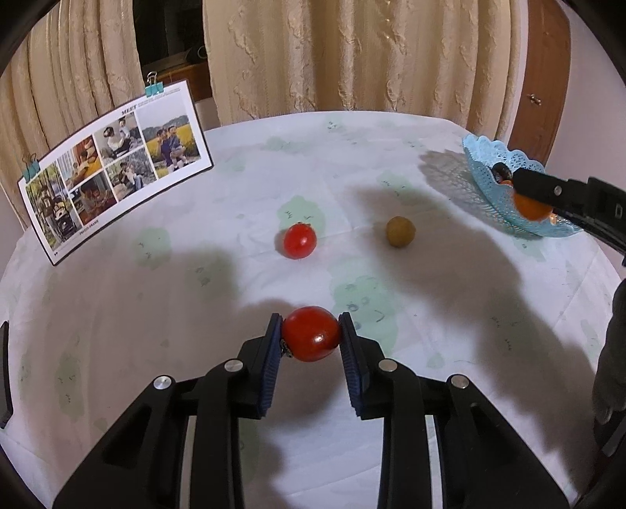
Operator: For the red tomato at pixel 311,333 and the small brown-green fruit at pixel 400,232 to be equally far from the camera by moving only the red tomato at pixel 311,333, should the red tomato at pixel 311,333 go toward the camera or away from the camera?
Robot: away from the camera
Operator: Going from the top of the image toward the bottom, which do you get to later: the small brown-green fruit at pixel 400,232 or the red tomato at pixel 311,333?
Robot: the red tomato
